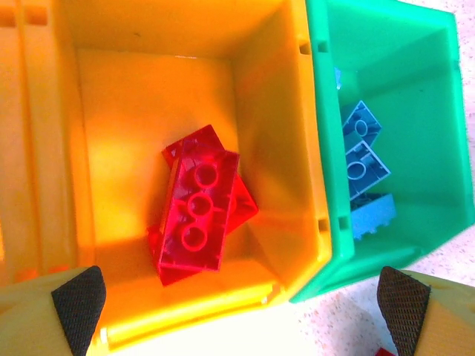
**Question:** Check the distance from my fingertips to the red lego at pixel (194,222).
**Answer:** 57mm away.

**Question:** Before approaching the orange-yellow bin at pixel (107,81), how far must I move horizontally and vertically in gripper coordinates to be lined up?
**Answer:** Move 83mm left and 46mm up.

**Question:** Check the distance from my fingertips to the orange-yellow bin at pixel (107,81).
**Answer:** 148mm away.

